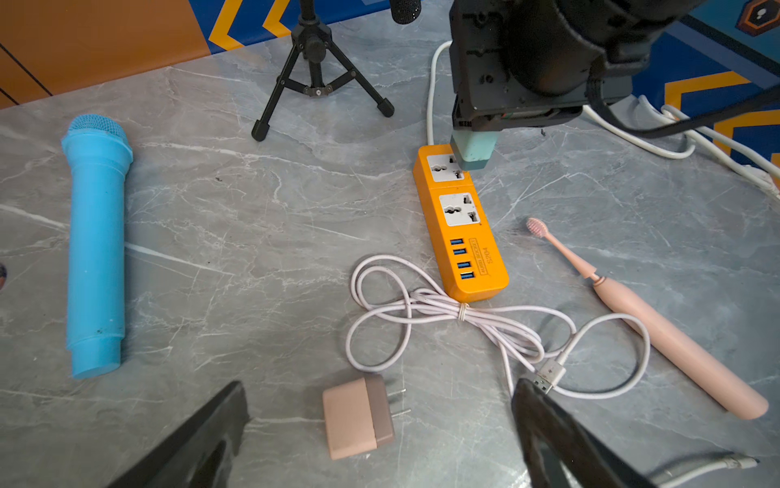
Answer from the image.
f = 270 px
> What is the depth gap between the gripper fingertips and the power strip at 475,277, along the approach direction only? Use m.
0.137 m
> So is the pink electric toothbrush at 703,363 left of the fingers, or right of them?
right
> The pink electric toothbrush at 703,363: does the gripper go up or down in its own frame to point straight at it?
down
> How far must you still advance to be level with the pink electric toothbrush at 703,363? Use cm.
9.9 cm
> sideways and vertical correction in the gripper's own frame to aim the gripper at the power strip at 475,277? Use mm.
82 mm right, then 48 mm down
